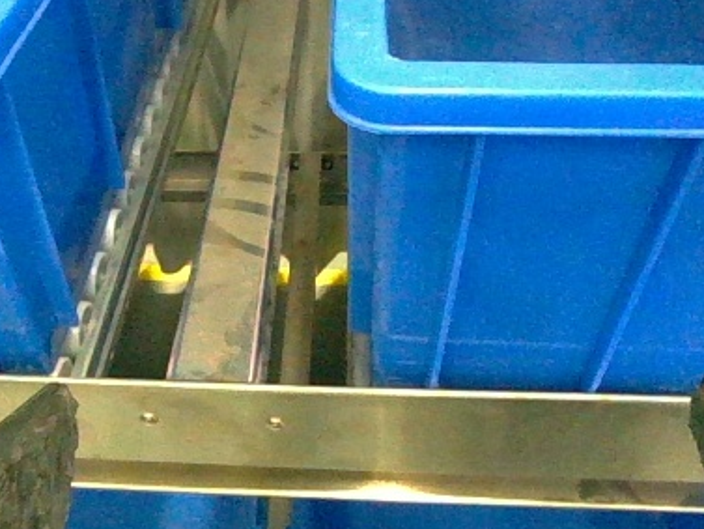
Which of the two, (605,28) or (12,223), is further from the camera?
(605,28)

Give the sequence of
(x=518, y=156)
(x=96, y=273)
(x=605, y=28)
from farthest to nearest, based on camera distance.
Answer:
(x=605, y=28)
(x=96, y=273)
(x=518, y=156)

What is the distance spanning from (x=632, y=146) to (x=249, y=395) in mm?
164

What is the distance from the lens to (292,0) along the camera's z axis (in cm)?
54.7

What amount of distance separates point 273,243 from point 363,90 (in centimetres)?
17.4

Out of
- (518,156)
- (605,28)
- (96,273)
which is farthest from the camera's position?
(605,28)

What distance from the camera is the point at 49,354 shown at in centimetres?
32.9

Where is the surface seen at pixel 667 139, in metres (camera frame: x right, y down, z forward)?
(0.091, -0.037, 0.222)

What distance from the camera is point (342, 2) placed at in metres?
0.25

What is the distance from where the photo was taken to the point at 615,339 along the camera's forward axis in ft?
0.95

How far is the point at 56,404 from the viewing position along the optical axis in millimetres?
93

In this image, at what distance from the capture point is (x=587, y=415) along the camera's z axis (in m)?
0.28

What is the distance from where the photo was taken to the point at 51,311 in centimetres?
33.1

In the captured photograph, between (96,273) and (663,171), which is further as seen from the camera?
(96,273)

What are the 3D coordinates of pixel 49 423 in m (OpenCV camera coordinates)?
(-0.038, 0.020, 0.091)

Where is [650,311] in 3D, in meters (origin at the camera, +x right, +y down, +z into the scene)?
(0.111, 0.017, 0.288)

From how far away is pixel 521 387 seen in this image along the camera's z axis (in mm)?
326

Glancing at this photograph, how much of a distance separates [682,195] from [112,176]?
11.59 inches

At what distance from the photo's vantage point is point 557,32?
56.8cm

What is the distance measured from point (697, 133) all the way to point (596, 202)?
4.0 cm

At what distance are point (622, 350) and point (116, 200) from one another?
268 mm

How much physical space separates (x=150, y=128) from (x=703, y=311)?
1.059 feet
